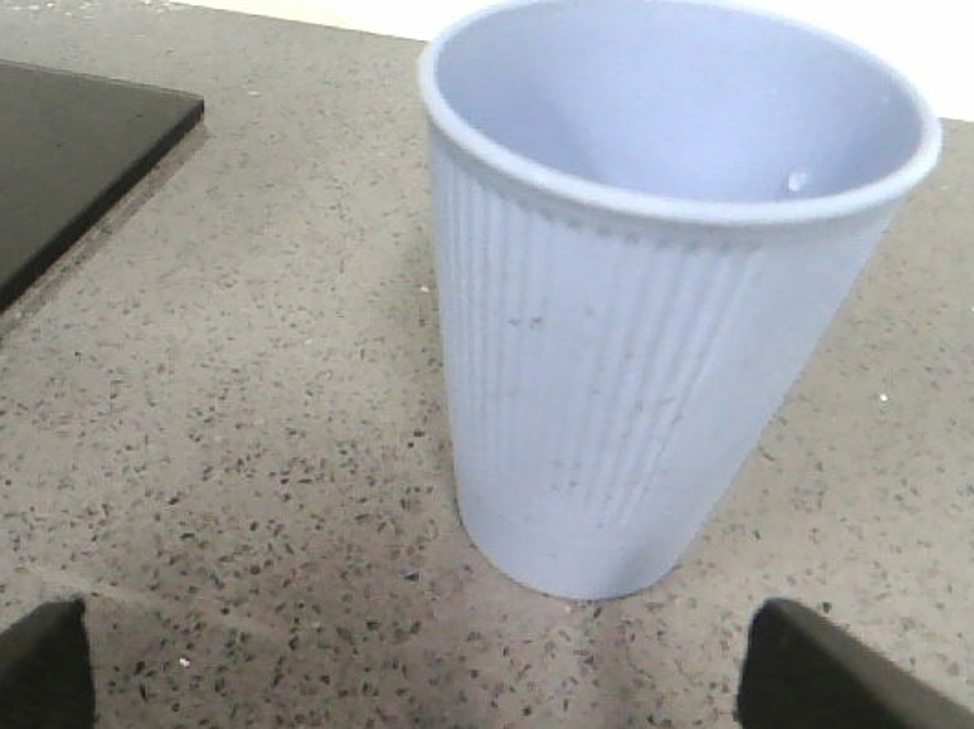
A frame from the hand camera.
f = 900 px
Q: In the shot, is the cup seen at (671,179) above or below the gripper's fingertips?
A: above
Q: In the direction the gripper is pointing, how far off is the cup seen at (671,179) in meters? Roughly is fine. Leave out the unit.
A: 0.09
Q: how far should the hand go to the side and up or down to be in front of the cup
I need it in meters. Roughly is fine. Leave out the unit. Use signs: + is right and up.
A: 0.05, 0.05
